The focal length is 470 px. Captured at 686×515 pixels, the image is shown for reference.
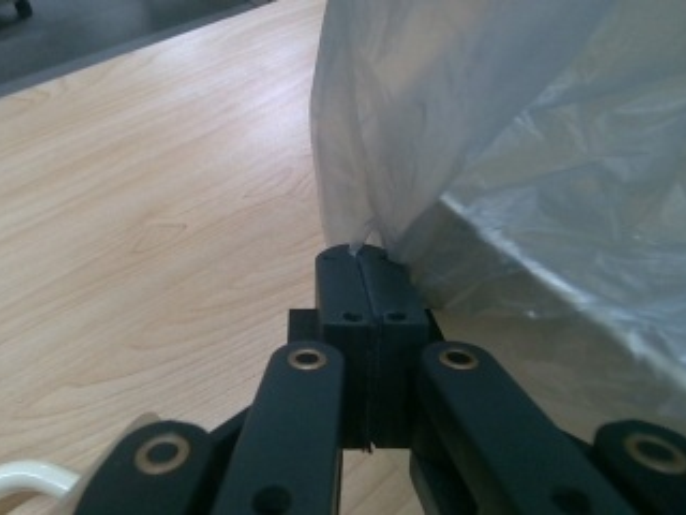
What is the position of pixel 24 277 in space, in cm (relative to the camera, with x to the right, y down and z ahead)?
(-16.2, 1.0, 22.4)

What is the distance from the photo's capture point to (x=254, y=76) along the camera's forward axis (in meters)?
0.341

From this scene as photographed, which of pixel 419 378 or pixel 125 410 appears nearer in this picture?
pixel 419 378

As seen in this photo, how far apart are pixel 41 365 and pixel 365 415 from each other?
18.1 cm

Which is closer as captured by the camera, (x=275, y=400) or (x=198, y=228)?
(x=275, y=400)

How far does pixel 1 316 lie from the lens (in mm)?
210

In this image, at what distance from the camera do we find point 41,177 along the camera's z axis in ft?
0.873

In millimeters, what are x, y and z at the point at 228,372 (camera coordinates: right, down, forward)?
(-51, 51, 203)

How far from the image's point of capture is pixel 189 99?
0.319 m

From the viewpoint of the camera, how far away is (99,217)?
25.0cm

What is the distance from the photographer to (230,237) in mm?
248

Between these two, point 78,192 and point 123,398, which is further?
point 78,192

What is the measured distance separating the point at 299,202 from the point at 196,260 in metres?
0.067

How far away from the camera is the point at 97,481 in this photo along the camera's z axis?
5.0cm

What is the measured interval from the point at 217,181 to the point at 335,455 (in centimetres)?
24.1

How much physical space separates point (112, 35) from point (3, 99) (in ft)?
4.484

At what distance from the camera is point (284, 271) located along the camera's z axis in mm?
237

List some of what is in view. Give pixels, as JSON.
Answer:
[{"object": "bag", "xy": [365, 230]}]
